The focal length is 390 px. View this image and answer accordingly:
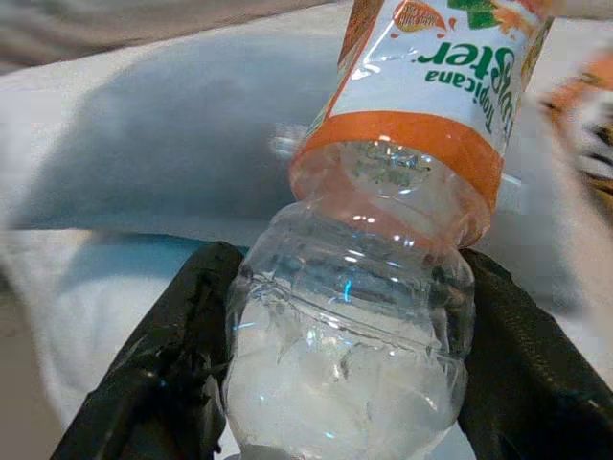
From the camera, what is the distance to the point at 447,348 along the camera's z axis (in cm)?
7.2

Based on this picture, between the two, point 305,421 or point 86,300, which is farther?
point 86,300

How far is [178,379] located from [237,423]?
0.015 metres

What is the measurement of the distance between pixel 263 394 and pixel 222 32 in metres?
0.302

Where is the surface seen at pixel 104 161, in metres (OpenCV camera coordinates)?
(-0.133, -0.044, 0.258)

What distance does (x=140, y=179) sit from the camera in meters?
0.256

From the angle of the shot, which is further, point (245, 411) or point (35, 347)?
point (35, 347)

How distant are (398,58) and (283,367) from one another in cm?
7.1

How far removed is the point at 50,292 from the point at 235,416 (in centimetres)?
35.6

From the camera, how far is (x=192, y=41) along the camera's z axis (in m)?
0.295

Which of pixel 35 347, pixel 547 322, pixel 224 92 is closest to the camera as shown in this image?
pixel 547 322

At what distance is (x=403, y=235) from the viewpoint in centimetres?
7.4

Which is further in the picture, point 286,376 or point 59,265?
point 59,265

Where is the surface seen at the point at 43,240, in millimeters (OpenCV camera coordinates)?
(-262, 11, 391)

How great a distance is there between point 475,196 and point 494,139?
0.59 inches

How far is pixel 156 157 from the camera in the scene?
25.1cm

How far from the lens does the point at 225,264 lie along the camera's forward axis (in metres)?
0.084

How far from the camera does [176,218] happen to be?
0.877ft

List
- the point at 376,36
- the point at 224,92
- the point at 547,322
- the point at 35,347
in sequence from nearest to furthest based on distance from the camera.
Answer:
the point at 547,322 < the point at 376,36 < the point at 224,92 < the point at 35,347

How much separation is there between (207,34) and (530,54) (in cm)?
26.8

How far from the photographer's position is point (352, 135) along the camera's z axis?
0.270 feet

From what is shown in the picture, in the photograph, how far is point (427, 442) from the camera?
0.234 ft

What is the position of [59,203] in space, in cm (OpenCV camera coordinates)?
(-17.3, -1.8, 27.5)
